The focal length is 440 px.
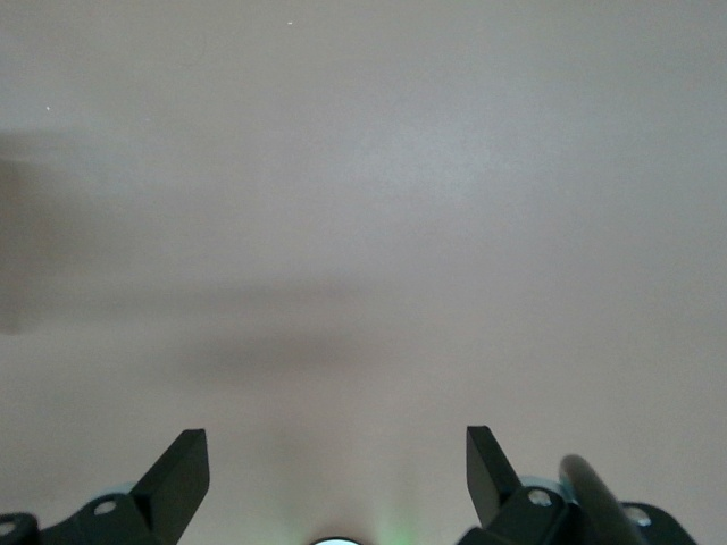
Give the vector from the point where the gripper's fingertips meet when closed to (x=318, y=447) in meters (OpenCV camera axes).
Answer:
(-0.065, 0.214, 0.528)

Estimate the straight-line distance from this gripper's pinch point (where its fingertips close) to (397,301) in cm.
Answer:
49.7

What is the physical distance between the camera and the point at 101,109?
622 millimetres

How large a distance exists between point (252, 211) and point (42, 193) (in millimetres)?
311

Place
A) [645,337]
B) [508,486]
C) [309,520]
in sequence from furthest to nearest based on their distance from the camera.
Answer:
[309,520] > [645,337] > [508,486]

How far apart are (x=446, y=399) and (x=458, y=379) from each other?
0.035 m

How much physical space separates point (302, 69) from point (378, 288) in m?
0.329

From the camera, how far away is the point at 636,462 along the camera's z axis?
0.691 metres

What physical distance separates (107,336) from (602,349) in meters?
0.757

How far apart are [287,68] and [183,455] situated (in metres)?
0.593

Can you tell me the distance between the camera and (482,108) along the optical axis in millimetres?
618

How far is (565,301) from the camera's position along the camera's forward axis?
65.5 cm

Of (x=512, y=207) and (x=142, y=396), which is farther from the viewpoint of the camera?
(x=142, y=396)

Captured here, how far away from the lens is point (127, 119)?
2.046ft

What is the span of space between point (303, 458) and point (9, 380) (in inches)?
18.69

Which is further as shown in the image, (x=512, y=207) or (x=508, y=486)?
(x=512, y=207)

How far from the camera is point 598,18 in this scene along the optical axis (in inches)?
23.58

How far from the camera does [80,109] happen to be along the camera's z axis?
0.622m

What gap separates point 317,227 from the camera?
643 mm

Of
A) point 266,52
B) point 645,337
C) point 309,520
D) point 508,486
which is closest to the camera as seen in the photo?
point 508,486

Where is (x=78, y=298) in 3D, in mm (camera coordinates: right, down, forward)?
(-436, 36, 661)

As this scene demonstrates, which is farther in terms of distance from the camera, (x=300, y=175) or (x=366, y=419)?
(x=366, y=419)

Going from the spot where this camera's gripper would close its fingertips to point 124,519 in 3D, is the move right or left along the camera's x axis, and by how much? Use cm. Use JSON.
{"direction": "left", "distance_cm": 4.4}

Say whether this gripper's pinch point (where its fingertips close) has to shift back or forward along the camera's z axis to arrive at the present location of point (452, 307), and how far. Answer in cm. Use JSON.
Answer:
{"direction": "forward", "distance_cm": 49.4}

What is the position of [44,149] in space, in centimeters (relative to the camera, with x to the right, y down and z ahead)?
(-46.6, -18.1, 63.0)

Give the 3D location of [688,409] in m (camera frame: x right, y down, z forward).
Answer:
(0.502, 0.210, 0.678)

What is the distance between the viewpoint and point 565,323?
0.660 metres
